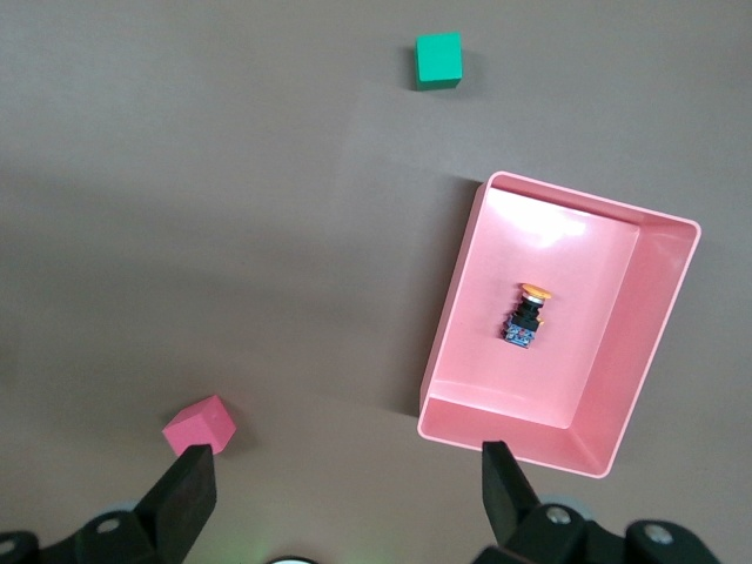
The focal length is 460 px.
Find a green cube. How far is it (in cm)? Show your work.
Location: (437, 52)
Edge pixels: (416, 62), (460, 59)
Span in the image = √((460 − 416)² + (62 − 59)²) = 44 px
True span ≈ 5.0 cm
Depth = focal length × true span / span in the image = 460 × 5.0 / 44 = 52.3 cm
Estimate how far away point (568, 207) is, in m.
0.58
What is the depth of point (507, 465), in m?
0.13
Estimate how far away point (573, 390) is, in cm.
62.9
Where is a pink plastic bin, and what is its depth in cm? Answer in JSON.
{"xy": [557, 398], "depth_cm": 63.2}
